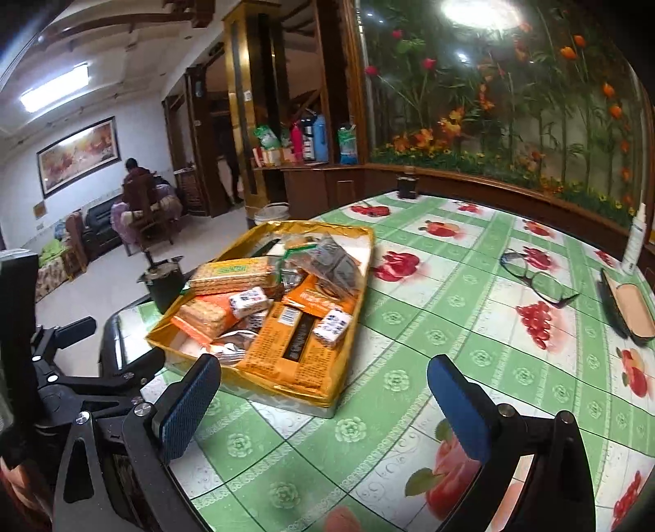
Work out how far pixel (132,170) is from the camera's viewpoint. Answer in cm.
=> Along the camera's viewing axis, pixel (132,170) is 211.4cm out.
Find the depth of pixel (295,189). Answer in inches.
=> In this image, the depth of pixel (295,189) is roughly 69.3in.
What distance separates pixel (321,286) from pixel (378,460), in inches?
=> The estimated distance from pixel (378,460) to pixel (321,286) is 7.1in.
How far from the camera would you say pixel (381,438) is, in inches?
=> Along the camera's viewing axis, pixel (381,438) is 6.0in out.
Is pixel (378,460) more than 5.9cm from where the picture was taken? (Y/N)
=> Y.
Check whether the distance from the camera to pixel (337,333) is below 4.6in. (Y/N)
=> N.
